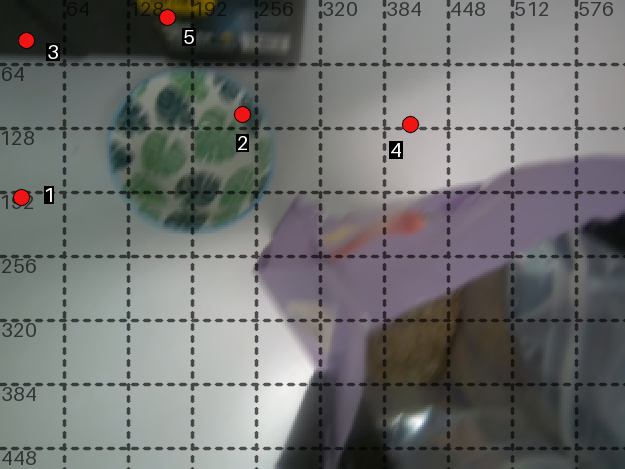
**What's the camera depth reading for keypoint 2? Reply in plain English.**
The scene depth at keypoint 2 is 9.4 in.

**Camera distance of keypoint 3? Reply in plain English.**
The estimated depth of keypoint 3 from the camera is 9.2 in.

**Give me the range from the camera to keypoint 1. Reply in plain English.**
The z-distance from the camera to keypoint 1 is 10.0 in.

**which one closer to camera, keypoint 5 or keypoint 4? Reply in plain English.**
Of keypoint 5 and keypoint 4, the lower depth value goes to keypoint 5.

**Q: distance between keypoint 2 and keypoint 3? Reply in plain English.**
The segment joining keypoint 2 and keypoint 3 has a length of 7.0 in.

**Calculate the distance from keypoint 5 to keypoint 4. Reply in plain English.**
The segment joining keypoint 5 and keypoint 4 has a length of 9.4 in.

